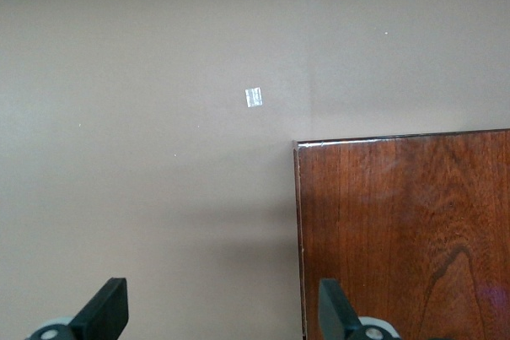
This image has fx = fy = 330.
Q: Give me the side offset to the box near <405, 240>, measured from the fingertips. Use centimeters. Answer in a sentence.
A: The left/right displacement of the box near <405, 240> relative to the tool tip is 17.4 cm right.
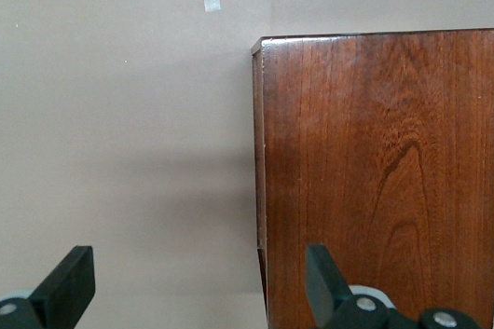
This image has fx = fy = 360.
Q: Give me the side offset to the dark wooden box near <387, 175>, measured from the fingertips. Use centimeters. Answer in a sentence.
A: The left/right displacement of the dark wooden box near <387, 175> relative to the tool tip is 18.7 cm right.
